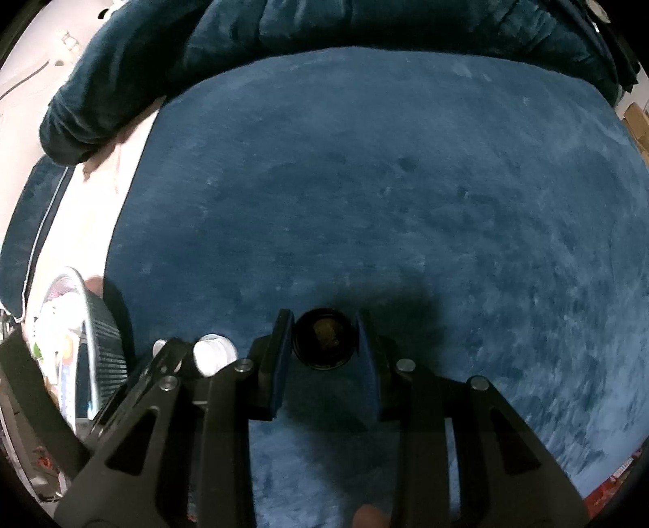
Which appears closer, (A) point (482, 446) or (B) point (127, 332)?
(A) point (482, 446)

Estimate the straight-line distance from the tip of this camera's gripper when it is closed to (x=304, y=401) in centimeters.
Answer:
7.8

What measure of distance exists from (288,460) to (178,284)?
7.36 inches

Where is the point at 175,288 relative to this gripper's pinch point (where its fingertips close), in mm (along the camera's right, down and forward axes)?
(-145, -15, 83)

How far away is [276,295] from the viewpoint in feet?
0.672

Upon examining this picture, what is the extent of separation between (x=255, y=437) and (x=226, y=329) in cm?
9.4

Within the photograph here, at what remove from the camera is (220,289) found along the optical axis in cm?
21.0

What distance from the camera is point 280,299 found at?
20.3 cm

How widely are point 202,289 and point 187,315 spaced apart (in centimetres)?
2.8

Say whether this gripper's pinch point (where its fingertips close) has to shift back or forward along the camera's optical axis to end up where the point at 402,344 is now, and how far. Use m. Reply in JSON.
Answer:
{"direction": "forward", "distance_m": 0.049}

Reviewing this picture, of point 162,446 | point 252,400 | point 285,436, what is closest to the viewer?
point 162,446

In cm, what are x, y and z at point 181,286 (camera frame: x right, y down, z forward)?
(-13.8, 1.9, 21.3)

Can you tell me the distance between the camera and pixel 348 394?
0.559ft

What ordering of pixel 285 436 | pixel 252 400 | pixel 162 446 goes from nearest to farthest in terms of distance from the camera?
pixel 162 446, pixel 252 400, pixel 285 436

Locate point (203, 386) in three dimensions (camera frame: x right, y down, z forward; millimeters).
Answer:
(-43, 42, 75)

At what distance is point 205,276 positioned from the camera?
0.216m

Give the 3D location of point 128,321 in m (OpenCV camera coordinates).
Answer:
(-0.207, 0.058, 0.200)

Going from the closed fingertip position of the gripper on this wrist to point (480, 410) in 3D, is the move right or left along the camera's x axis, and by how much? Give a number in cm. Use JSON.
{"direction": "right", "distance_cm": 4.8}

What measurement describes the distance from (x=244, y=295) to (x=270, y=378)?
138mm

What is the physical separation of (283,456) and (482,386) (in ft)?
0.536

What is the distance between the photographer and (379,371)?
0.079 metres

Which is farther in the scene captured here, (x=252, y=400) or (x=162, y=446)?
(x=252, y=400)

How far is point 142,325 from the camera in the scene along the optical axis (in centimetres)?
19.9

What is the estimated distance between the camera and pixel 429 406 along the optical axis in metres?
0.060

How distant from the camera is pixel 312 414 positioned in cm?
16.6

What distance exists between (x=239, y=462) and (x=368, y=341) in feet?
0.227

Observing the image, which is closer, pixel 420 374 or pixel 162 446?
pixel 162 446
